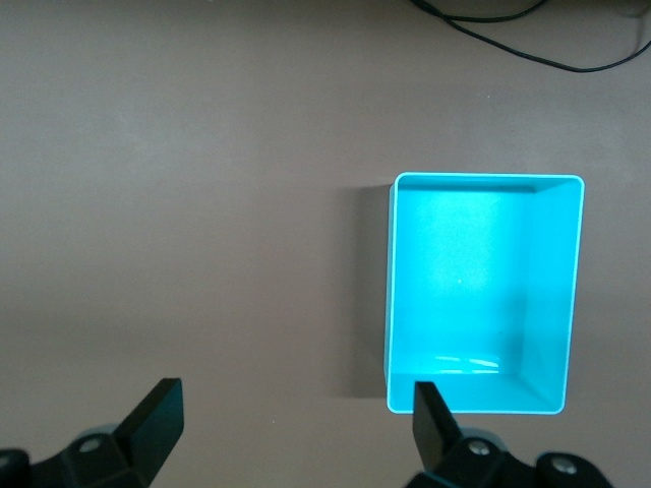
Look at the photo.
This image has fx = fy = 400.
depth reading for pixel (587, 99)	23.0 inches
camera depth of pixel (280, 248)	23.9 inches
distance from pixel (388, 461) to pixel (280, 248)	15.6 inches
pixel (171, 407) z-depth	5.5 inches
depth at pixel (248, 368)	24.8 inches
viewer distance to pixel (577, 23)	22.5 inches
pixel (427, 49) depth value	22.7 inches
